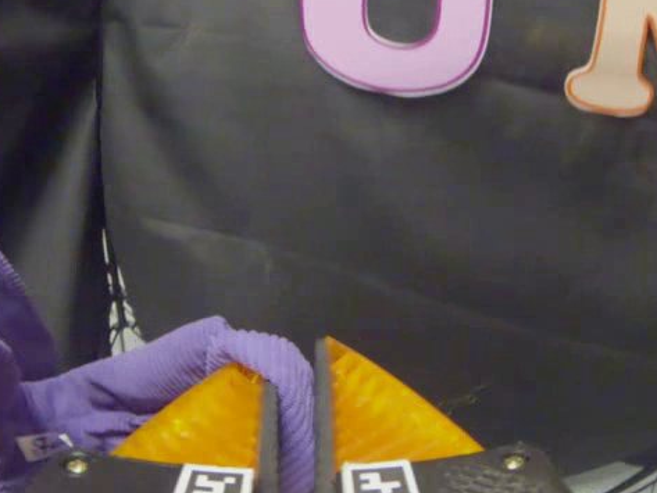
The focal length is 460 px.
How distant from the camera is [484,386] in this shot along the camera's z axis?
0.643 meters

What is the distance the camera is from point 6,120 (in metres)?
0.510

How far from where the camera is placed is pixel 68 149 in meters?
0.647

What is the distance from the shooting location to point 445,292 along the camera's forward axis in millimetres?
598

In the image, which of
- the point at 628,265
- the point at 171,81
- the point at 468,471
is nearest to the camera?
the point at 468,471

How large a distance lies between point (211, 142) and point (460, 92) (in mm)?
370

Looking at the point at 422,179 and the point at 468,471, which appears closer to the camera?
the point at 468,471

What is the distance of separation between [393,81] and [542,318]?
1.386ft

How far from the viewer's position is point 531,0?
1.340 feet

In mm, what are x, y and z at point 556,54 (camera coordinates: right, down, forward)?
(280, -241, 428)

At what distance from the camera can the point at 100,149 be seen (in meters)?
0.704

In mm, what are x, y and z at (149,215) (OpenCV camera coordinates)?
(-315, -52, 730)

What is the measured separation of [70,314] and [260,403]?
0.813 metres

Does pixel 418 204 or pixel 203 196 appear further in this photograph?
pixel 203 196

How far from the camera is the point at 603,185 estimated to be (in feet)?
1.557

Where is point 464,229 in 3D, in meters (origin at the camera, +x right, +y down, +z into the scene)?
(0.177, -0.019, 0.555)

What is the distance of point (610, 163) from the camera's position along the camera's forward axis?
458mm

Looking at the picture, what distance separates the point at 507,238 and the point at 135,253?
0.644m

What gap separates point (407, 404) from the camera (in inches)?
4.31

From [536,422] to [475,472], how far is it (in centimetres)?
72.7

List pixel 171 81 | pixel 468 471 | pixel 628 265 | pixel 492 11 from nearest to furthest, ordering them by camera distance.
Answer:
pixel 468 471
pixel 492 11
pixel 628 265
pixel 171 81

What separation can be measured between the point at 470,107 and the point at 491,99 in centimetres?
2.9

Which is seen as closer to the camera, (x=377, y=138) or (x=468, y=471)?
(x=468, y=471)
